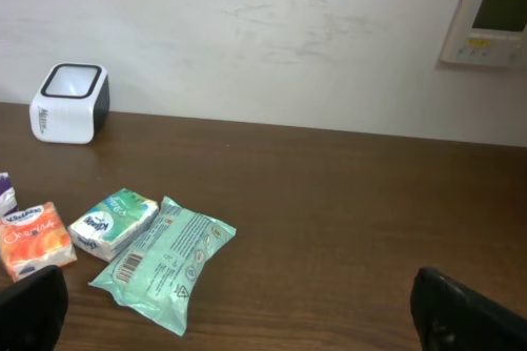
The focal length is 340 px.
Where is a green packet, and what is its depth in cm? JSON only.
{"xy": [149, 276], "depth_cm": 26.2}
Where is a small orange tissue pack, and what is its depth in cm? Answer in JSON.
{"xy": [33, 246], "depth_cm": 29.1}
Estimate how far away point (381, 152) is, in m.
0.56
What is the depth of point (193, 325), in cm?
26.7
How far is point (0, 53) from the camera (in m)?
0.58
